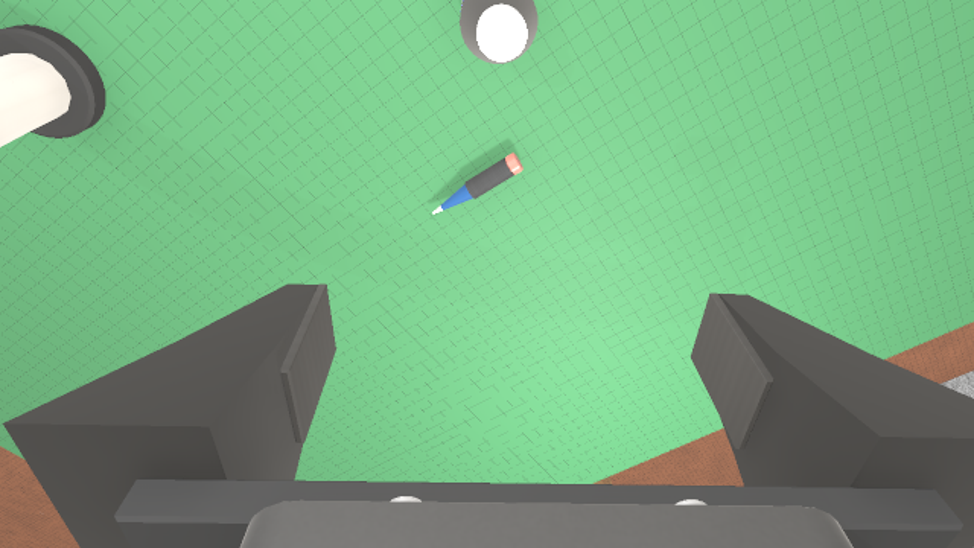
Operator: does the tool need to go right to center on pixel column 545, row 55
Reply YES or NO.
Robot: YES
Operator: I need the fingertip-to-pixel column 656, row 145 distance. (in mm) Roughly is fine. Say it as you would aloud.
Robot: four hundred forty-nine millimetres
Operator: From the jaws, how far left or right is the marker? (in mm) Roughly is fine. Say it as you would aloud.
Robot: four millimetres to the left
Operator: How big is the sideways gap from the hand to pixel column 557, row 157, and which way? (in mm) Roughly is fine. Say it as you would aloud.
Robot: sixty-six millimetres to the right
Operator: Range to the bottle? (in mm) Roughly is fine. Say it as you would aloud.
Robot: three hundred twenty millimetres
